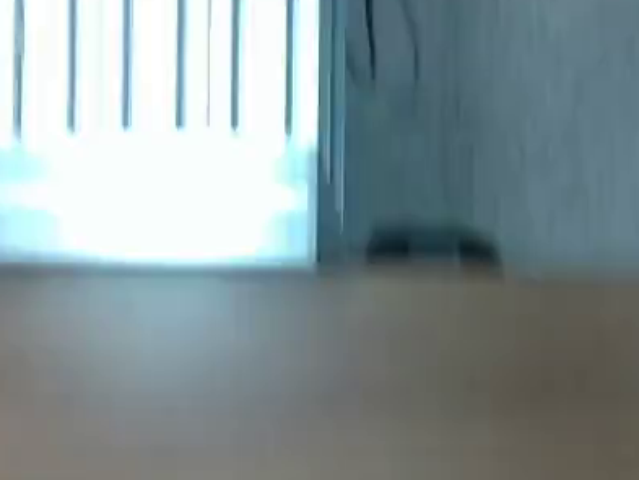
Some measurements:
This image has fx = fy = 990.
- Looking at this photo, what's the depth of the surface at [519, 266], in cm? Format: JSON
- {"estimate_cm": 131}
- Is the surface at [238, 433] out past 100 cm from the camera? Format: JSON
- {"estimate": false}
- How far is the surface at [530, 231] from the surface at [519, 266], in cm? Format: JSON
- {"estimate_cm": 5}
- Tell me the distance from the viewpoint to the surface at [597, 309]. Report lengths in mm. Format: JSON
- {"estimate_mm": 579}
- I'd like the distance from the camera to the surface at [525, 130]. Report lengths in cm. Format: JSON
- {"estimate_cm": 131}
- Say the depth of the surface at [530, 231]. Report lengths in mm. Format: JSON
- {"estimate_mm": 1310}
